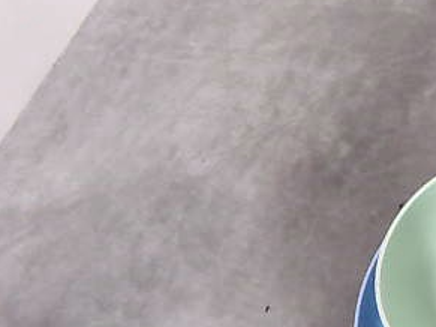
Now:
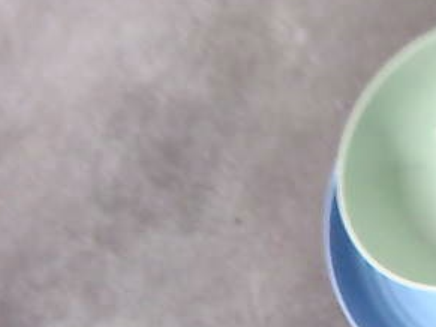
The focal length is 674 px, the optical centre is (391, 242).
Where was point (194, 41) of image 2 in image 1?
[244, 144]
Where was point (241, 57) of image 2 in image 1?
[287, 162]
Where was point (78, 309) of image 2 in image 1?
out of view
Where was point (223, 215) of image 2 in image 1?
[254, 301]
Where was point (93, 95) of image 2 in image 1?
[142, 181]
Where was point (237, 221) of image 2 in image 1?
[266, 308]
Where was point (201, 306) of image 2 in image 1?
out of view
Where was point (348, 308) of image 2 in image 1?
out of view
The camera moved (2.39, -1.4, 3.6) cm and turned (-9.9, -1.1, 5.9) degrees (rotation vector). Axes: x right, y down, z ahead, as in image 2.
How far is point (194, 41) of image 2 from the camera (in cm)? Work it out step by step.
Match in image 1: (244, 144)
Lens distortion: small
Without the rotation = (244, 144) rotated by (9.9, 1.1, -5.9) degrees = (236, 38)
Shift in x = 236 - 194 = 42 px
Pixels from centre = 236 - 391 = -155 px
Depth = (focal length · move right - pixels from centre · move ahead) / shift = (674 · 2.39 - (-155) · 3.6) / 42 = (1610.86 - (-558)) / 42 = 2168.86 / 42 = 51.6 cm
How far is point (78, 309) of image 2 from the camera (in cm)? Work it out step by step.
Match in image 1: out of view, so can't triangulate
Estimated depth ≈ 51.1 cm
